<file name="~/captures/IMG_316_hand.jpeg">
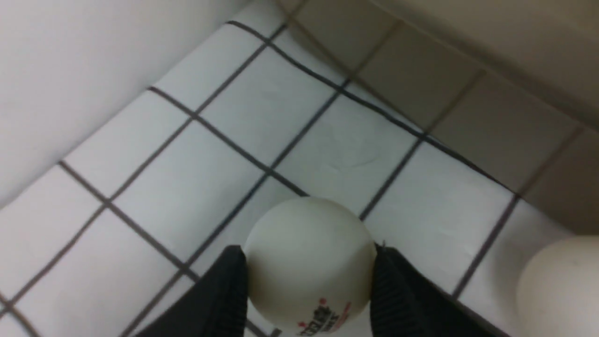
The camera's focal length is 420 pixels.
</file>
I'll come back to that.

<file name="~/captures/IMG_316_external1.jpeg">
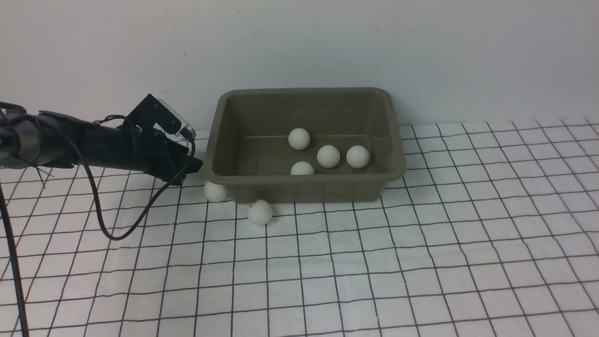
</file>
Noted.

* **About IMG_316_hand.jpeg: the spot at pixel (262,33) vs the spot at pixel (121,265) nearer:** spot at pixel (121,265)
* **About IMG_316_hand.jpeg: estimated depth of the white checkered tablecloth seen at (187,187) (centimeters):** 16.3
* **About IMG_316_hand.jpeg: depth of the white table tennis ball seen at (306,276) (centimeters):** 10.8
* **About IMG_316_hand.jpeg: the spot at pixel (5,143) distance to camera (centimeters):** 15.7
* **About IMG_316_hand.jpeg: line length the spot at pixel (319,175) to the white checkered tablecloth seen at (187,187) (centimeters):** 5.1
